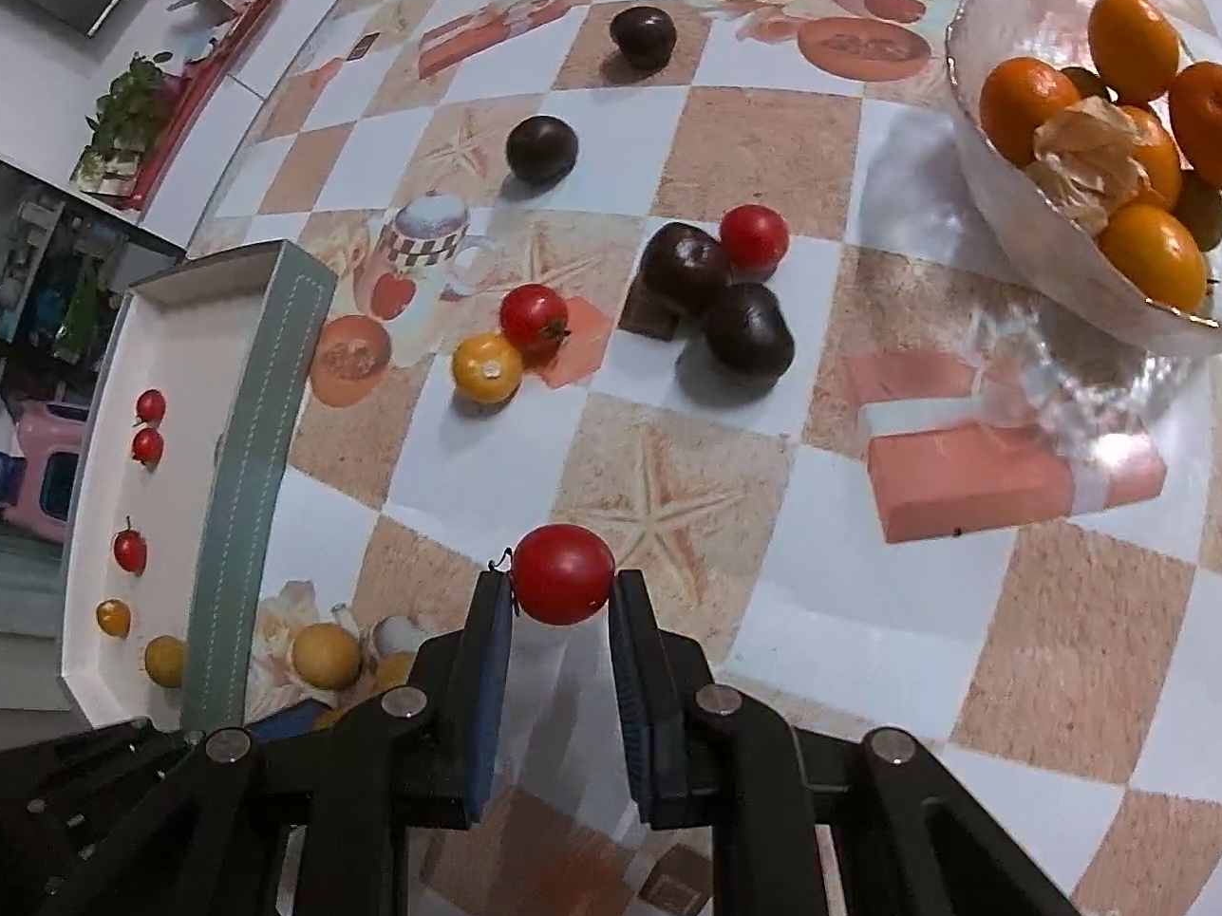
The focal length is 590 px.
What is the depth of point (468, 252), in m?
0.216
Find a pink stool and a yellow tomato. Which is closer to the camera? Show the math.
Pink stool: at (61, 427), depth ≈ 102.0 cm
Yellow tomato: at (488, 367), depth ≈ 17.6 cm
Depths: 17.6 < 102.0
Closer: yellow tomato
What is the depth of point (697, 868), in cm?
12.9
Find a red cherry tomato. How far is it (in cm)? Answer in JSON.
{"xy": [752, 234], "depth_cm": 14.7}
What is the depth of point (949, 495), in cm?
12.4
